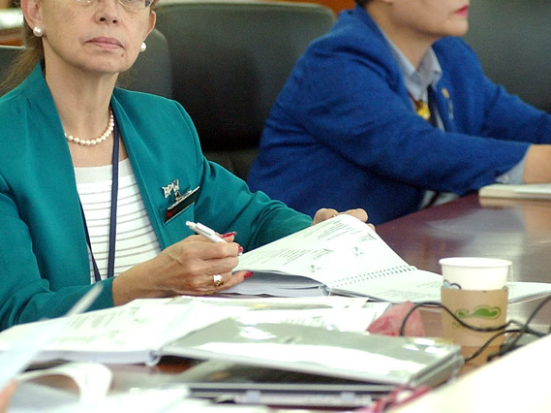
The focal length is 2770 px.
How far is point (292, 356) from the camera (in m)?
2.81
